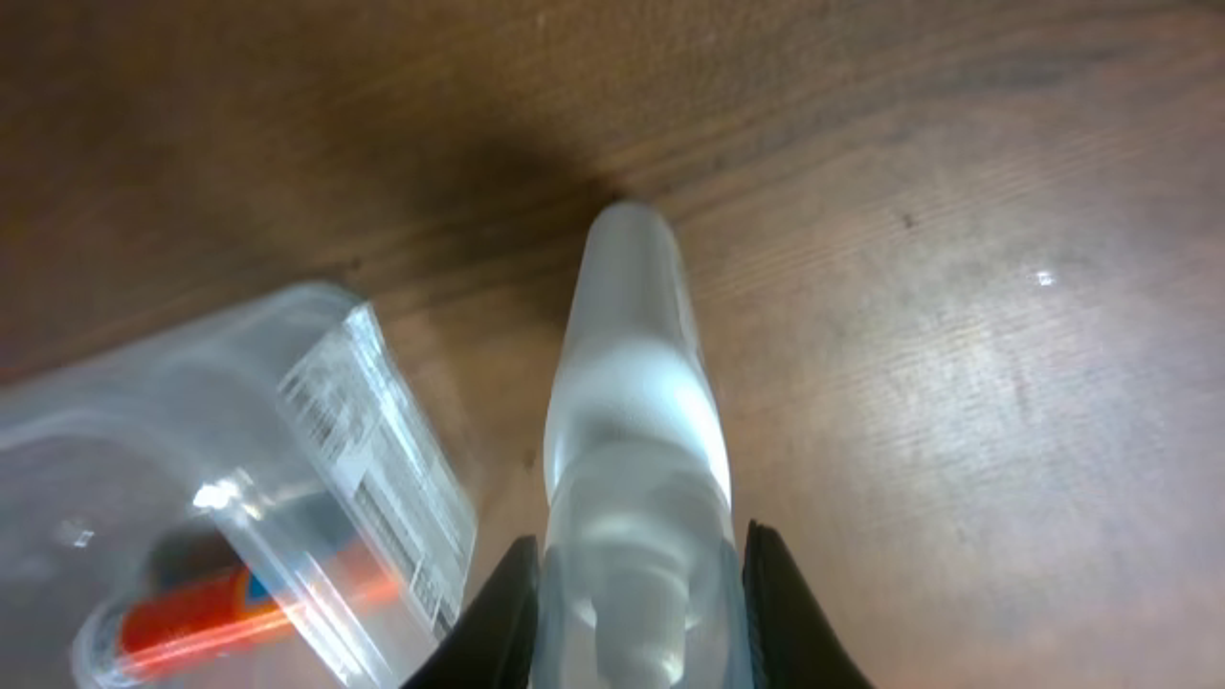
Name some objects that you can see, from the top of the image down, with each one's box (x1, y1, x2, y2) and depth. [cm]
- clear plastic container: [0, 283, 475, 689]; 13.4 cm
- red cylindrical object: [111, 545, 398, 681]; 21.3 cm

